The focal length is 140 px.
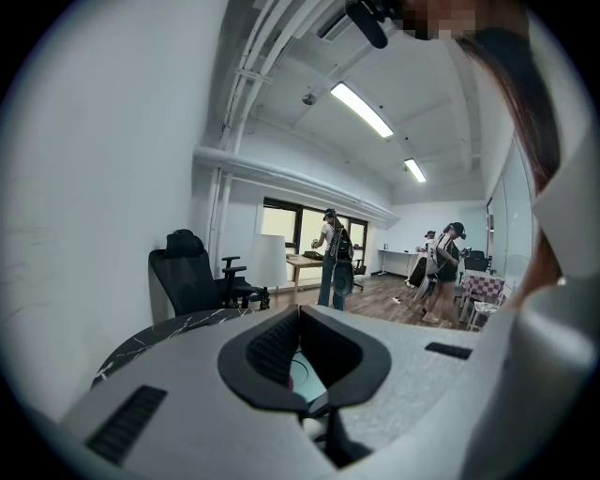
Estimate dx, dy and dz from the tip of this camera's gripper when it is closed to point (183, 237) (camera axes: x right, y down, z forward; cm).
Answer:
(-95.7, -5.8, 86.4)

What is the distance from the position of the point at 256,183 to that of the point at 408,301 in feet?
12.363

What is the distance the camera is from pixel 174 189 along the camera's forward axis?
41.28 inches

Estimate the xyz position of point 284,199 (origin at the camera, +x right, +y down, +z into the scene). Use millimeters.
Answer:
(-281, -796, 2794)

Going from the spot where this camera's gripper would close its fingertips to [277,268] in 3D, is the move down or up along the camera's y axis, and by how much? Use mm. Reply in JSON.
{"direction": "down", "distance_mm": 49}

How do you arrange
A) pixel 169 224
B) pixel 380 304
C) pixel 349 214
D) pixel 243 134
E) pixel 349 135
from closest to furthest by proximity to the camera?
1. pixel 169 224
2. pixel 243 134
3. pixel 380 304
4. pixel 349 135
5. pixel 349 214

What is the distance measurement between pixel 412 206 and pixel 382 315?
3986mm

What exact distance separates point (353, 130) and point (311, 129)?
0.914 metres

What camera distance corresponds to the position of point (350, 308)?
218.1cm

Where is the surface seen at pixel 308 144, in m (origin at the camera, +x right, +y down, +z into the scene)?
(0.231, -2.057, 2.759)

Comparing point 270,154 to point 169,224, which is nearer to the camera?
point 169,224

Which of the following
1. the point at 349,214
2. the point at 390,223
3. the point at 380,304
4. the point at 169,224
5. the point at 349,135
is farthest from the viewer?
the point at 390,223

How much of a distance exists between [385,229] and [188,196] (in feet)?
18.831

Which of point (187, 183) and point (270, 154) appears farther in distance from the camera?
point (270, 154)

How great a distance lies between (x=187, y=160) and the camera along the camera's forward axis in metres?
1.213

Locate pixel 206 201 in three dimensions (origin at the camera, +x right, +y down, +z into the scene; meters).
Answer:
(-1.430, -0.582, 1.938)

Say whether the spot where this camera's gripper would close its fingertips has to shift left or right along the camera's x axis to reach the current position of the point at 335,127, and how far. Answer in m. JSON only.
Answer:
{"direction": "right", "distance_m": 0.768}

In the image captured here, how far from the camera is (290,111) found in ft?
7.017

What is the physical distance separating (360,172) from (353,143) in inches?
38.62

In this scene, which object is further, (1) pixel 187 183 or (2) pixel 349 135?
(2) pixel 349 135

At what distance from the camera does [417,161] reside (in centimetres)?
291.6

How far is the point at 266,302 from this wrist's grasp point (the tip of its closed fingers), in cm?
47.0

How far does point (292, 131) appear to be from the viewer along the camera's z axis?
8.266 ft

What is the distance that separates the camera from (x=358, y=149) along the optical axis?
3.079 m

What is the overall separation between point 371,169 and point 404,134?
5.286ft

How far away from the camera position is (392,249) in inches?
178.20

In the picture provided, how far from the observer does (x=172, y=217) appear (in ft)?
3.639
